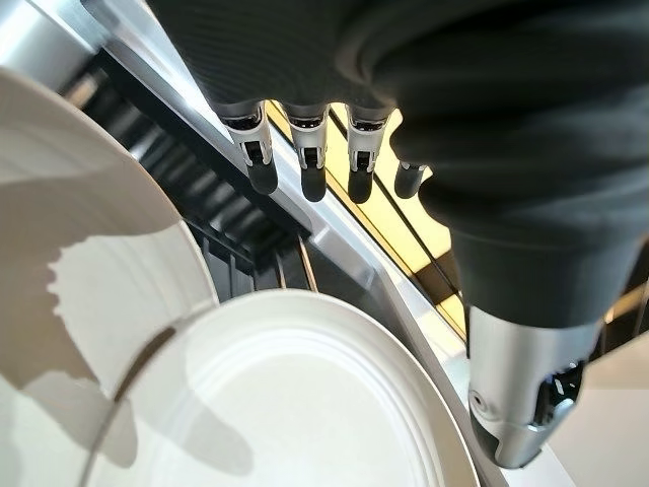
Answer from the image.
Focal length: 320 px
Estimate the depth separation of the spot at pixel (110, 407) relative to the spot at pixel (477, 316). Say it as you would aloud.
eighty-one millimetres

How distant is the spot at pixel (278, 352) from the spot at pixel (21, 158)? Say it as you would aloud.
one hundred sixty-eight millimetres

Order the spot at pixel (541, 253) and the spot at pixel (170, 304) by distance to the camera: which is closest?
the spot at pixel (541, 253)

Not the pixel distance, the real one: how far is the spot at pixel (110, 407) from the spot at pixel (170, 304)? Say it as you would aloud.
sixty-one millimetres

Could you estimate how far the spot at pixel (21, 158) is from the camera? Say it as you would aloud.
one hundred fifty-four millimetres

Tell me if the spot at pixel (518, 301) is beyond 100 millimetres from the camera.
no

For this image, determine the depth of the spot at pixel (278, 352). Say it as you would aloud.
two hundred seven millimetres

